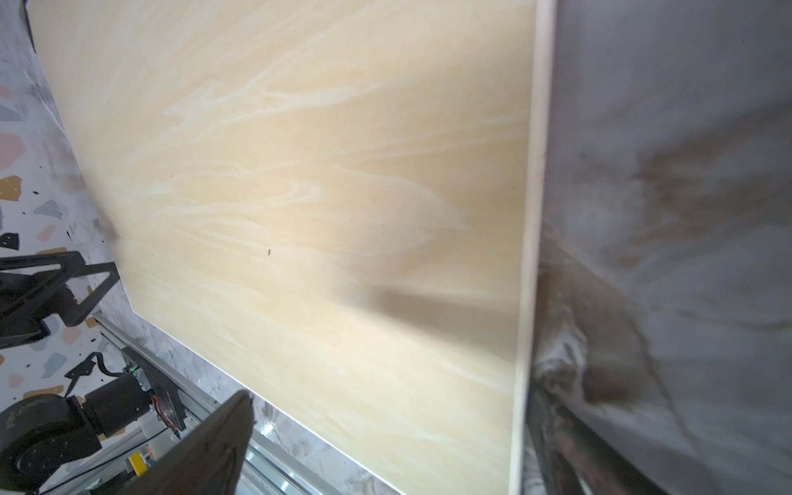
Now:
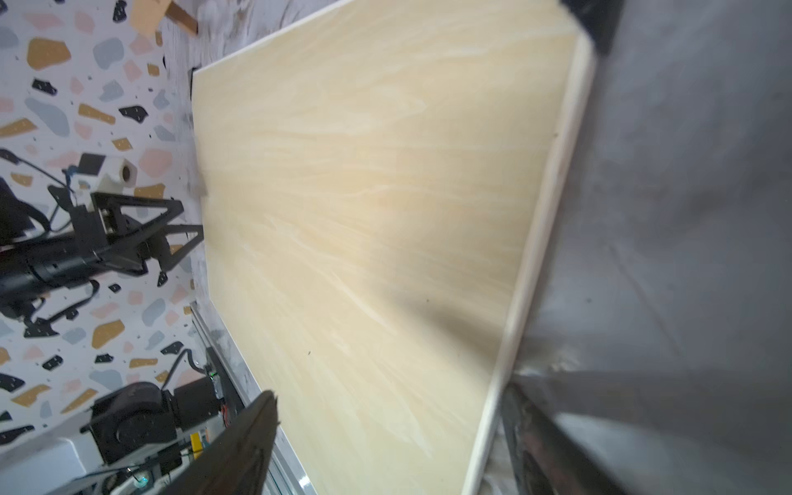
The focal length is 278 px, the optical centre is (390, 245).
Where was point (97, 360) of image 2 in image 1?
out of view
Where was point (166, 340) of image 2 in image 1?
[69, 362]
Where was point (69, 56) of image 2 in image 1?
out of view
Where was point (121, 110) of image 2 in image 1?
out of view
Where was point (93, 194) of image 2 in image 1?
out of view
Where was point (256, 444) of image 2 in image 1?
on the gripper
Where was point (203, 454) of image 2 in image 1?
on the gripper
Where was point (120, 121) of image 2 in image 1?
out of view
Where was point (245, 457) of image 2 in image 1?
on the gripper
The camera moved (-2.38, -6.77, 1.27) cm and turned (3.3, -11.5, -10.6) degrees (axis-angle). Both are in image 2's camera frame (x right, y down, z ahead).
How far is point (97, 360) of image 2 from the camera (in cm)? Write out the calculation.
Match in image 1: out of view, so can't triangulate
Estimated depth: about 58.5 cm
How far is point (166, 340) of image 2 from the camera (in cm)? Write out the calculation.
Match in image 1: (69, 362)
Lens distortion: small, but non-square pixels can throw off triangulation
Estimated depth: about 66.0 cm
